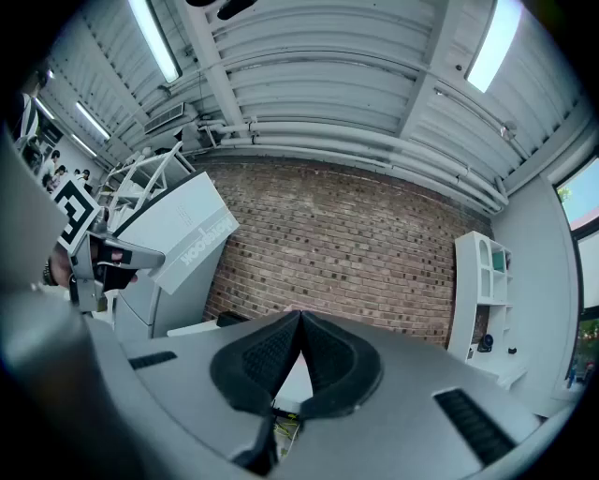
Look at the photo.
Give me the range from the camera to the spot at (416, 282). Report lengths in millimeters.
Maybe 1013 mm.
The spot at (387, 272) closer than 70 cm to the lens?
No
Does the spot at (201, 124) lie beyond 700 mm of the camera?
Yes
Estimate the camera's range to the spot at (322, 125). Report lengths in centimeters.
It's roughly 110.2 cm from the lens.
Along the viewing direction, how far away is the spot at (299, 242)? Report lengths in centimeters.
Roughly 121.6 cm.
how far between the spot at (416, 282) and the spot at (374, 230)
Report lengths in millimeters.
Looks like 615 mm.
